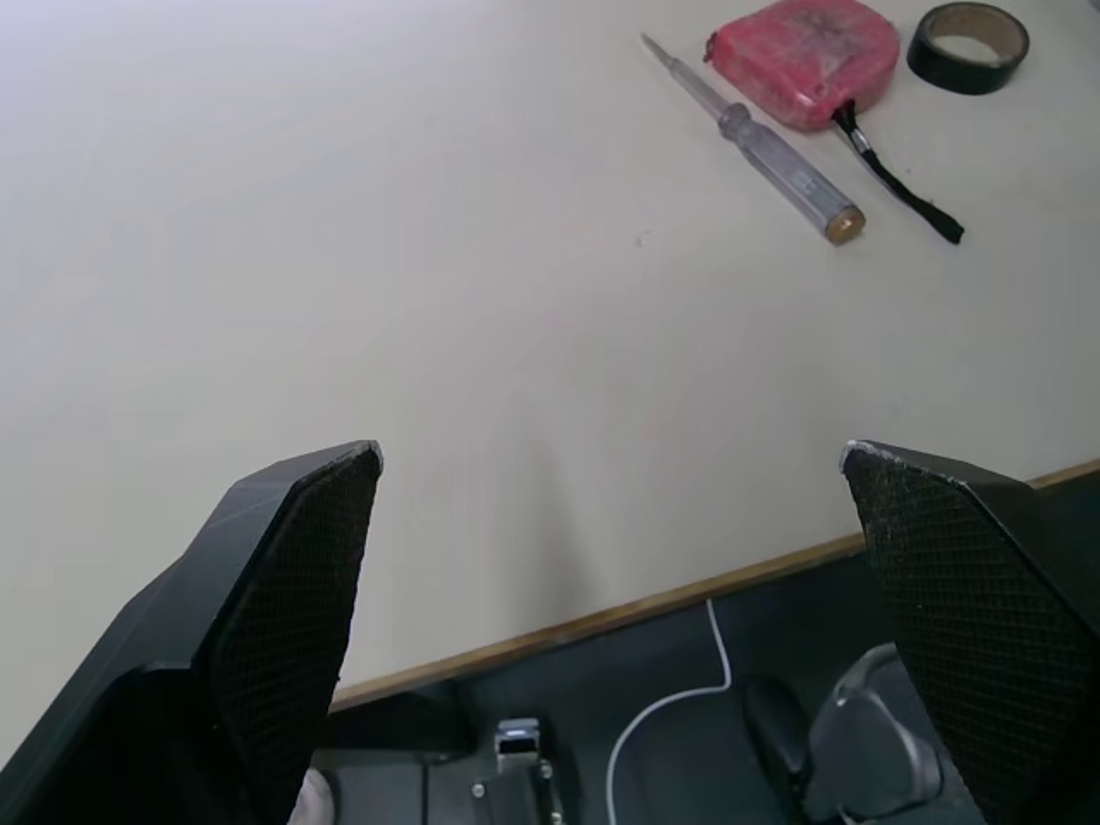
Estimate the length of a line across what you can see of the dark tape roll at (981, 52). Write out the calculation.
Physical span ≈ 3.9 cm
Edge pixels: (919, 27), (1016, 66)
Span in the image = √((1016 − 919)² + (66 − 27)²) = 105 px
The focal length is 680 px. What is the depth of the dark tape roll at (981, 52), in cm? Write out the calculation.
Depth = focal length × physical span / span in the image = 680 × 3.9 / 105 = 25.3 cm
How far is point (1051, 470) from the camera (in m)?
0.195
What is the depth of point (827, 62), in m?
0.253
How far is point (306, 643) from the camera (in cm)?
7.4
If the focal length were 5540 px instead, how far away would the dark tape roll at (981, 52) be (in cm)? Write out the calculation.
Depth = focal length × physical span / span in the image = 5540 × 3.9 / 105 = 205.8 cm
